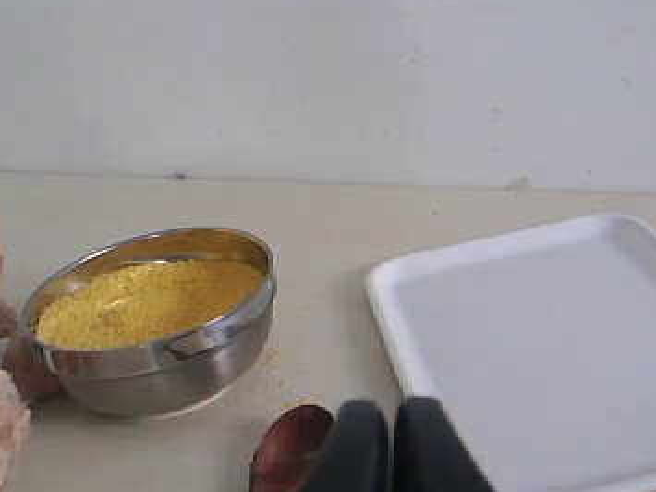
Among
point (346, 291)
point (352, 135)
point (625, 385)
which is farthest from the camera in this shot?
point (352, 135)

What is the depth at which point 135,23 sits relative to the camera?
0.777 m

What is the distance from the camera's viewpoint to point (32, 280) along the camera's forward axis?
2.337ft

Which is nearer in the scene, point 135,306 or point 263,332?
point 263,332

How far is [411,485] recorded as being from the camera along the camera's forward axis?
0.308ft

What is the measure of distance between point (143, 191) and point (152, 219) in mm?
77

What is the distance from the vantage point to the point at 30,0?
807 mm

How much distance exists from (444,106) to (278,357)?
0.259m

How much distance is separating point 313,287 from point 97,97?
332 mm

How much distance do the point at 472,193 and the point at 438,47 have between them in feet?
0.397

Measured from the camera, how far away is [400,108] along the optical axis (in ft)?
2.356

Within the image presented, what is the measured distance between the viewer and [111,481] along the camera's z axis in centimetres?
47.9

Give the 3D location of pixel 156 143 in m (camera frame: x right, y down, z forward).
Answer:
(-0.156, -0.094, 0.843)

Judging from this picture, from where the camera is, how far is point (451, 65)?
0.680m

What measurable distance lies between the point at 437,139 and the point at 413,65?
6.4 cm

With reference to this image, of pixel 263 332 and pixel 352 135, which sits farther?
pixel 352 135

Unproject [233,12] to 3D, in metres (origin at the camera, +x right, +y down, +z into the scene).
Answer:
(-0.075, -0.187, 0.732)

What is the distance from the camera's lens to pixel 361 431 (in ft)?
0.343

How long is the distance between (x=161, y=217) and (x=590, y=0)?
0.390 meters

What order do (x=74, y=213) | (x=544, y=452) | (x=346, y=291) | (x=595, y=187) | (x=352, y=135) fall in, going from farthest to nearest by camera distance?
(x=74, y=213) → (x=352, y=135) → (x=595, y=187) → (x=346, y=291) → (x=544, y=452)

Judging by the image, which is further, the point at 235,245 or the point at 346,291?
the point at 346,291

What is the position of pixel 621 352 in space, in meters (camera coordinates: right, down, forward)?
(0.162, 0.059, 0.496)

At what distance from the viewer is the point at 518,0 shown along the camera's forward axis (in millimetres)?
633
